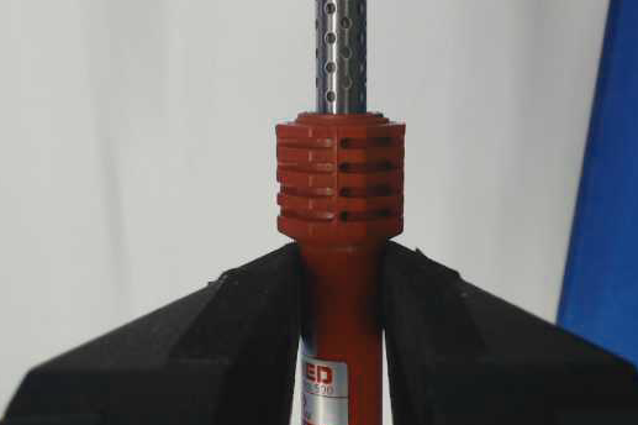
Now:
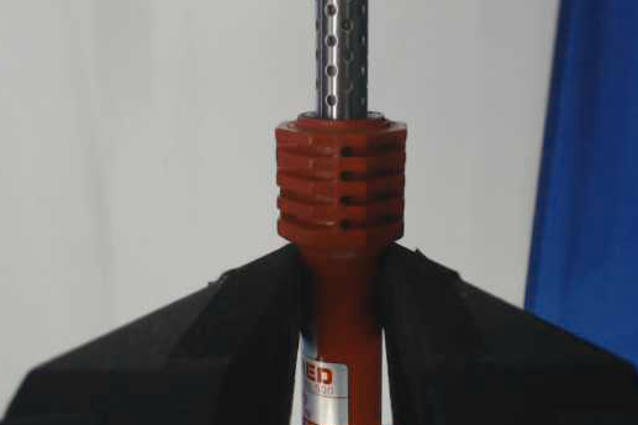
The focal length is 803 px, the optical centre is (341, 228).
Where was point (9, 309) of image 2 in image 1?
[16, 311]
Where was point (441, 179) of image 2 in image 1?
[475, 186]
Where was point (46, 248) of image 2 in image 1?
[58, 248]
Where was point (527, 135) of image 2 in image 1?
[567, 142]
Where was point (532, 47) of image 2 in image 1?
[578, 50]
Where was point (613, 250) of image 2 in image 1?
out of view
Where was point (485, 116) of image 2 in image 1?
[525, 121]
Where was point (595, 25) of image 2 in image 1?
out of view
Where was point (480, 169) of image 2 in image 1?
[517, 177]
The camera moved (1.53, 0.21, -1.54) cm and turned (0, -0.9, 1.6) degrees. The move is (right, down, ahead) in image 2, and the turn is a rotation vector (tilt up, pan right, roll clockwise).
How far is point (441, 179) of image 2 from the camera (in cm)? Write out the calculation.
Match in image 1: (475, 186)
Lens distortion: small
Corrected for the turn = (475, 186) rotated by (0, 0.9, -1.6) degrees = (487, 182)
Parallax in x = 487 - 441 = 46 px
Pixels from centre = 487 - 341 = 146 px
Depth = (focal length * move right - pixels from centre * move ahead) / parallax = (803 * 1.53 - 146 * (-1.54)) / 46 = (1228.59 - (-224.84)) / 46 = 1453.43 / 46 = 31.6 cm
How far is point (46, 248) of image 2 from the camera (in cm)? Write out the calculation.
Match in image 1: (58, 248)
Lens distortion: small
Corrected for the turn = (58, 248) rotated by (0, 0.9, -1.6) degrees = (73, 256)
Parallax in x = 73 - 46 = 27 px
Pixels from centre = 73 - 341 = -268 px
Depth = (focal length * move right - pixels from centre * move ahead) / parallax = (803 * 1.53 - (-268) * (-1.54)) / 27 = (1228.59 - 412.72) / 27 = 815.87 / 27 = 30.2 cm
